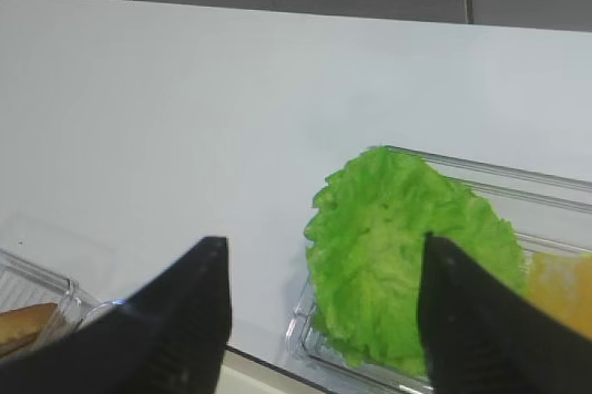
Estimate depth: the lettuce at (378, 205).
About 30.7 centimetres
Must the jaws be moved left so they line up with the lettuce at (378, 205)? Write 1 for yes and 0 for no.
0
